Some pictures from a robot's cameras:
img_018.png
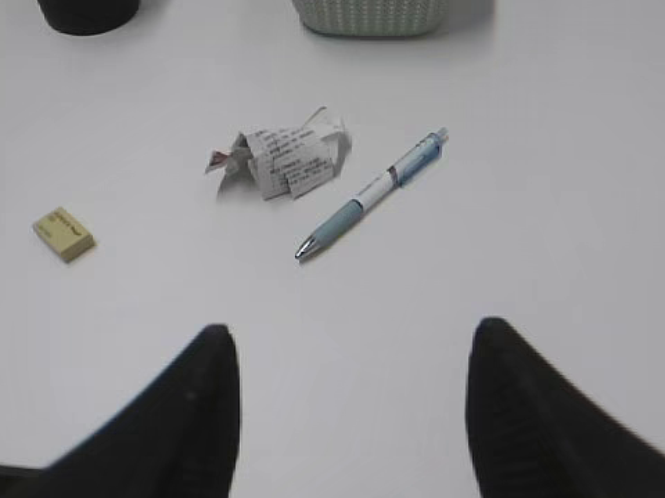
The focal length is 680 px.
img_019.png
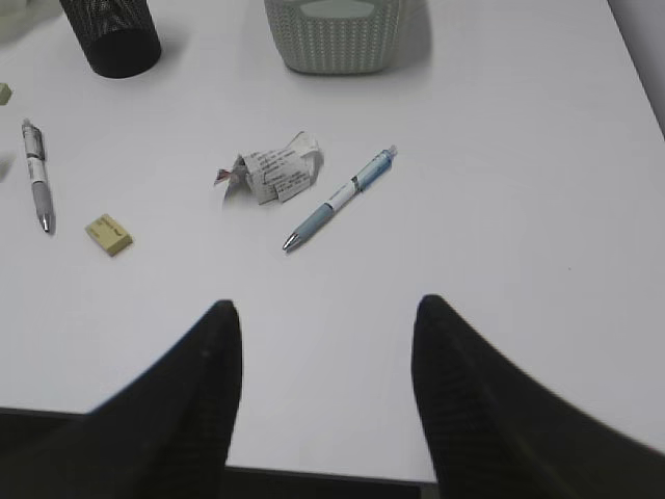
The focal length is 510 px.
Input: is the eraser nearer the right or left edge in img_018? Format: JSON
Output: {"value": "left"}
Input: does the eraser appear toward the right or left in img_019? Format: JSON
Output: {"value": "left"}
